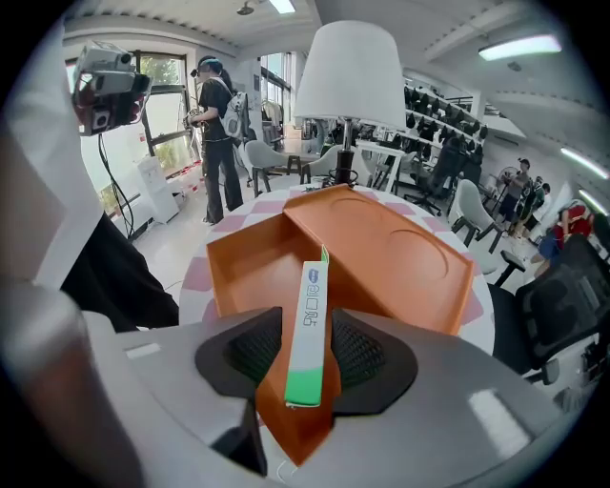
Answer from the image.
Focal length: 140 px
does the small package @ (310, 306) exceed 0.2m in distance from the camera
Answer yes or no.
no
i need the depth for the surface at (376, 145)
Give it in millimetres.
1615mm
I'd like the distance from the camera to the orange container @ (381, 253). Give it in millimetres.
146mm
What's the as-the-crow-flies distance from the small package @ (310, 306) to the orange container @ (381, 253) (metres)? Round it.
0.10m
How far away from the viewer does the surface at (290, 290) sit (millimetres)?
181mm
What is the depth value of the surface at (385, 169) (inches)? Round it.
78in
